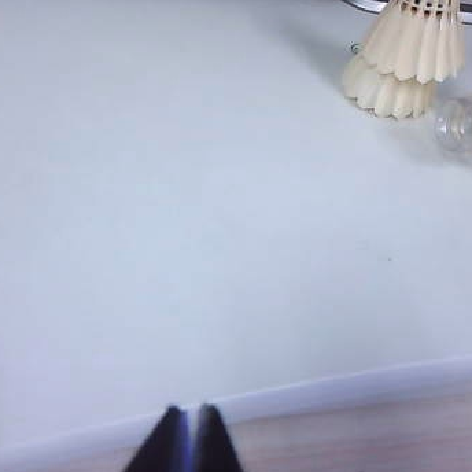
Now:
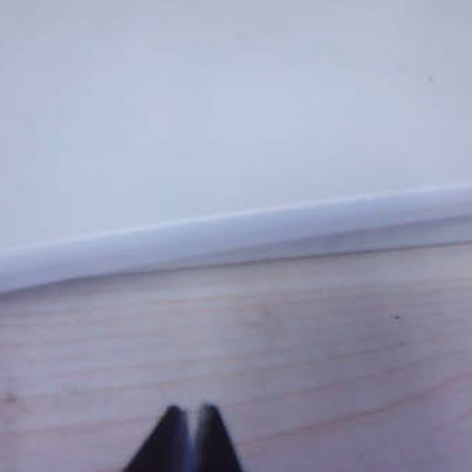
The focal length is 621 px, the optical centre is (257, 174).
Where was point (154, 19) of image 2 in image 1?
[158, 209]
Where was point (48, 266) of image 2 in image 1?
[64, 449]
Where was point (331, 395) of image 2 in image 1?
out of view
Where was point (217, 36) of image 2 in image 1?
[210, 223]
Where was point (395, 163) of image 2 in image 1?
[355, 344]
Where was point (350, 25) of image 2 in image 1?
[323, 206]
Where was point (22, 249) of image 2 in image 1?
[44, 436]
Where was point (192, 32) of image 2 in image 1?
[189, 220]
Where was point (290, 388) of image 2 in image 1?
out of view
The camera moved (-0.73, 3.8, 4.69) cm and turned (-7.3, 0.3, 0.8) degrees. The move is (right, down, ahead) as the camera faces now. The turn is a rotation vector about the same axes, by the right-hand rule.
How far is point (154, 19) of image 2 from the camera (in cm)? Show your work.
In image 1: (158, 209)
Lens distortion: small
With the camera's turn undone = (158, 209) rotated by (7.3, -0.3, -0.8) degrees = (155, 131)
Disparity in y = 131 - 19 = 112 px
Pixels from centre = 131 - 174 = -43 px
Depth = (focal length * move down - pixels from centre * move ahead) / disparity = (621 * 3.8 - (-43) * 4.69) / 112 = (2359.8 - (-201.67)) / 112 = 2561.47 / 112 = 22.9 cm
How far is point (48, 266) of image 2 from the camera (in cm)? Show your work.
In image 1: (64, 449)
Lens distortion: small
With the camera's turn undone = (64, 449) rotated by (7.3, -0.3, -0.8) degrees = (73, 362)
Disparity in y = 362 - 266 = 96 px
Pixels from centre = 362 - 174 = 188 px
Depth = (focal length * move down - pixels from centre * move ahead) / disparity = (621 * 3.8 - 188 * 4.69) / 96 = (2359.8 - 881.72) / 96 = 1478.08 / 96 = 15.4 cm
